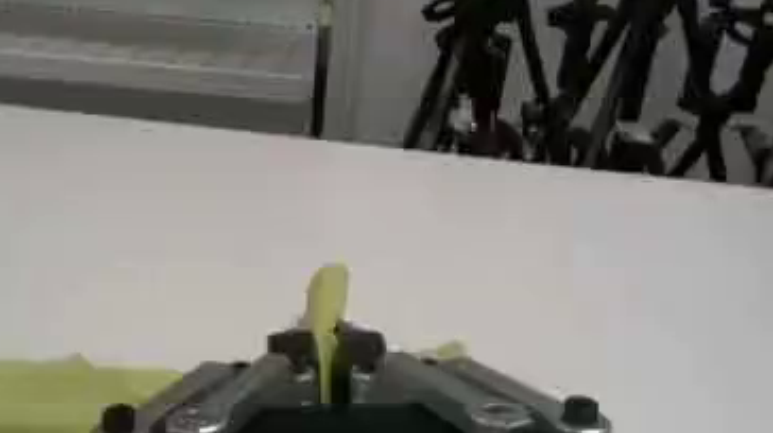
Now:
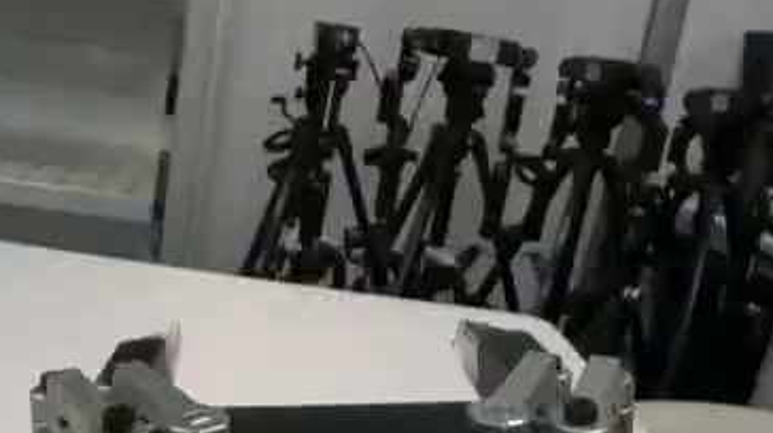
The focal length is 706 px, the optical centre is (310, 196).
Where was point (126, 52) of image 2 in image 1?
out of view
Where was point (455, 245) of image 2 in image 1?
[650, 119]
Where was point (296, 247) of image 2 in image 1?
[467, 126]
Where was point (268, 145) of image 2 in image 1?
[428, 14]
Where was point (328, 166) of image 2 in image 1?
[504, 31]
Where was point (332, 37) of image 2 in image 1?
out of view
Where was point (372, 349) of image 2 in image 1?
[629, 240]
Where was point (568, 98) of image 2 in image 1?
out of view
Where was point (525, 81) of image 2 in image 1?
out of view
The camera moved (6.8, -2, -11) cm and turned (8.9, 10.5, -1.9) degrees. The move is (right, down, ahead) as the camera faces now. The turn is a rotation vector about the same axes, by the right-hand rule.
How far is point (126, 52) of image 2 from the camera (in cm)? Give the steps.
In image 1: out of view, so can't triangulate
Depth by eye ≈ 145.6 cm
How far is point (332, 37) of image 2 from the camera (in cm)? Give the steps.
In image 1: out of view, so can't triangulate
Depth by eye ≈ 114.3 cm
